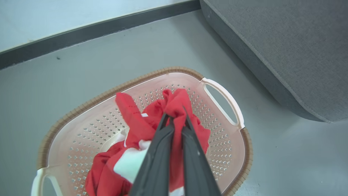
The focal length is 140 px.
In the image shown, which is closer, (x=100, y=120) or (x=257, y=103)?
(x=100, y=120)

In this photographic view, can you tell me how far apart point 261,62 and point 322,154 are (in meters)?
0.360

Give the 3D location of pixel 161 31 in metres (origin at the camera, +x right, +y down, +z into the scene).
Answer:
(-0.045, -0.241, 0.498)

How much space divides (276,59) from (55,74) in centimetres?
59.4

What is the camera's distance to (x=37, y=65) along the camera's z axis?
39.0 centimetres

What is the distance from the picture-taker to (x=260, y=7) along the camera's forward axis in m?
0.301

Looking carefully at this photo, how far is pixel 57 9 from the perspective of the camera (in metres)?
0.341

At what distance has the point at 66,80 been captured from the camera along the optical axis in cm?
38.1

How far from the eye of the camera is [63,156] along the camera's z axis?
202 millimetres

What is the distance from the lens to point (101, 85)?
38.8 centimetres

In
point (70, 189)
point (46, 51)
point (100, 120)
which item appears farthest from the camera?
point (46, 51)

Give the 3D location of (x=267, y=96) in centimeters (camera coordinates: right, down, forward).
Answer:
(31.5, -0.6, 44.4)

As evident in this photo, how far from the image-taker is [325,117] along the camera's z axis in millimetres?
288

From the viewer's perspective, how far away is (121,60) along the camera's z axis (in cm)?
42.9

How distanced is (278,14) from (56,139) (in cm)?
46.9

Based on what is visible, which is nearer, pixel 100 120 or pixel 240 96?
pixel 100 120

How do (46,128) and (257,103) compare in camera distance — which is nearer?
(46,128)

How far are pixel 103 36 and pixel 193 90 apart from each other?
1.249ft

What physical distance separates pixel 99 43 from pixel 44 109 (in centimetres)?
25.2

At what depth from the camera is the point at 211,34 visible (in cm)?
52.2

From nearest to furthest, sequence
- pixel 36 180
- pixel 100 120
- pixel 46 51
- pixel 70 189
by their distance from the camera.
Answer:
pixel 36 180 → pixel 70 189 → pixel 100 120 → pixel 46 51

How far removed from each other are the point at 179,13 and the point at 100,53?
34.0 cm

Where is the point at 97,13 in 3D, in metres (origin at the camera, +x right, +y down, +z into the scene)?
(-0.229, -0.253, 0.403)
